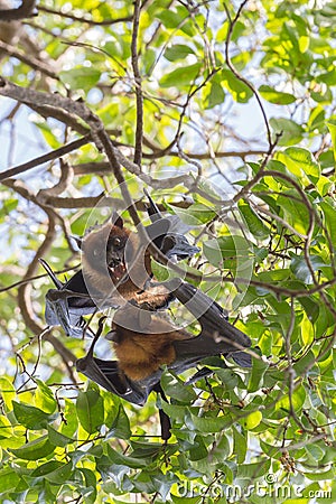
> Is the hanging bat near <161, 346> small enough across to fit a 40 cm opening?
yes
